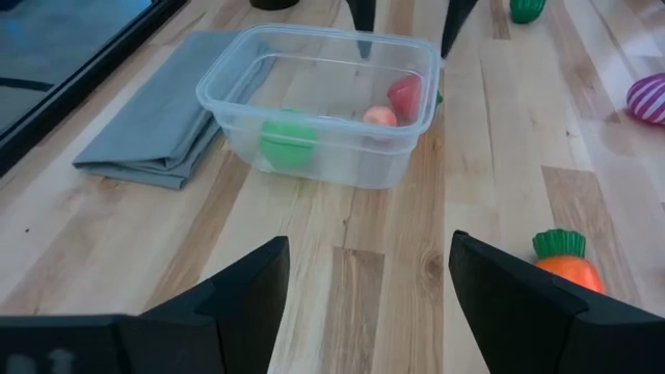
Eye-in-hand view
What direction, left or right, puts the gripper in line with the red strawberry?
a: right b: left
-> a
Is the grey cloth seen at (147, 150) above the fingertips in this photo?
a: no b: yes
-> b
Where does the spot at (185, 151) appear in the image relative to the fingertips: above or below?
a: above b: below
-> a
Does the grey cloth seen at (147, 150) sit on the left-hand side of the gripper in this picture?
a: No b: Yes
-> b
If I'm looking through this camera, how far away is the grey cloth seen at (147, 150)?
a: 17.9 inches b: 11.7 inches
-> b
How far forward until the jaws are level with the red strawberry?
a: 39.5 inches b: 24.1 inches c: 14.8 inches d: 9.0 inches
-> d
